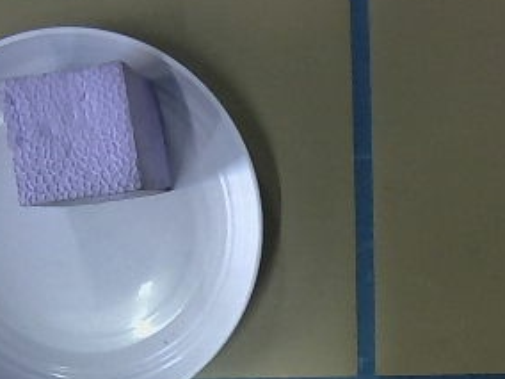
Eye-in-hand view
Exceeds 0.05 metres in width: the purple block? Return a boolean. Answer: True
